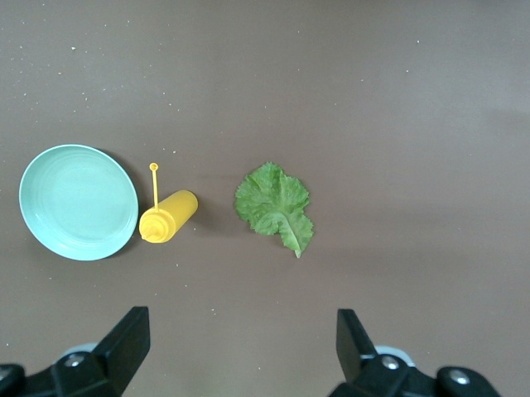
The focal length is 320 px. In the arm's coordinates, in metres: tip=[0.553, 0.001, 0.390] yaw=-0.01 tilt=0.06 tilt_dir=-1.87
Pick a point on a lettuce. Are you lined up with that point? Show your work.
Lettuce: at (271, 198)
Where the gripper would land: (262, 196)
Gap right in the picture: about 0.016 m
Gap up in the picture: about -0.004 m
Picture right, in the arm's axes = (cos(yaw), sin(yaw)) = (cos(-0.01), sin(-0.01)) = (1.000, -0.010)
Picture up, in the arm's axes = (-sin(yaw), cos(yaw)) = (0.010, 1.000)
Move = gap right * picture right + gap up * picture up = 0.016 * (1.000, -0.010) + (-0.004) * (0.010, 1.000) = (0.016, -0.004) m
Goal = tip + move = (0.553, 0.001) + (0.016, -0.004) = (0.569, -0.003) m
Distance to move = sqrt(0.016^2 + (-0.004)^2) = 0.016 m
Lined up (within 0.02 m)? 0.016 < 0.02, so yes
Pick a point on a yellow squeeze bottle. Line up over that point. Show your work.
Yellow squeeze bottle: at (162, 219)
Where the gripper would land: (262, 196)
Gap right in the picture: about -0.124 m
Gap up in the picture: about -0.006 m
Picture right, in the arm's axes = (cos(yaw), sin(yaw)) = (cos(-0.01), sin(-0.01)) = (1.000, -0.010)
Picture up, in the arm's axes = (-sin(yaw), cos(yaw)) = (0.010, 1.000)
Move = gap right * picture right + gap up * picture up = -0.124 * (1.000, -0.010) + (-0.006) * (0.010, 1.000) = (-0.124, -0.005) m
Goal = tip + move = (0.553, 0.001) + (-0.124, -0.005) = (0.429, -0.004) m
Distance to move = sqrt((-0.124)^2 + (-0.005)^2) = 0.124 m
Lined up to begin with (within 0.02 m)? 0.124 >= 0.02, so no
